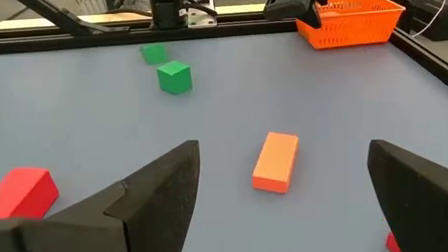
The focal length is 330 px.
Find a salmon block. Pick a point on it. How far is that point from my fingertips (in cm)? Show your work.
Where the fingertips would meet: at (284, 152), depth ≈ 10.9 cm
Salmon block: at (275, 161), depth ≈ 27.9 cm
Ahead = object depth - fingertip depth = 27.9 - 10.9 = 17.0 cm
Right of the fingertips ≈ 0.9 cm
Down from the fingertips ≈ 3.7 cm
Distance = √(ahead² + right² + down²) = √(17.0² + 0.9² + 3.7²) = 17.4 cm
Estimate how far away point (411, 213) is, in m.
0.082
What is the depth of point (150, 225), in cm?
6.8
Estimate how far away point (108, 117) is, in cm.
36.3
